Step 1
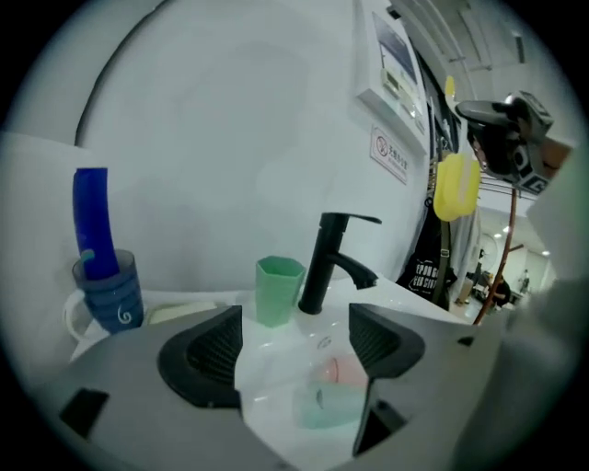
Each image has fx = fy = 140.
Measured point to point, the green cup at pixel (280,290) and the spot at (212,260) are 15.5 cm apart.
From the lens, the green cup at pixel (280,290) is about 16.6 cm away.
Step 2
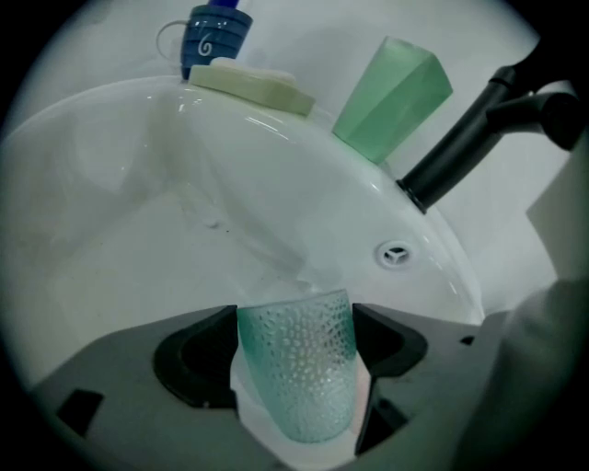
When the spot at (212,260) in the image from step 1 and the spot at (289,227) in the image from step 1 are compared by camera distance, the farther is the spot at (289,227) in the image from step 1.
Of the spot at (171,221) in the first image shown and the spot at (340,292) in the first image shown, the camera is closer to the spot at (171,221) in the first image shown.
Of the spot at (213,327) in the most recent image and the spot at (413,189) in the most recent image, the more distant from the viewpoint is the spot at (413,189) in the most recent image.
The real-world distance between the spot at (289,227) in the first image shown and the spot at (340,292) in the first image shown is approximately 20.0 cm.
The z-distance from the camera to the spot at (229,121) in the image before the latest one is 18.6 cm.
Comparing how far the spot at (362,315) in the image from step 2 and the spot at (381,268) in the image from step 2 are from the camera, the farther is the spot at (381,268) in the image from step 2.
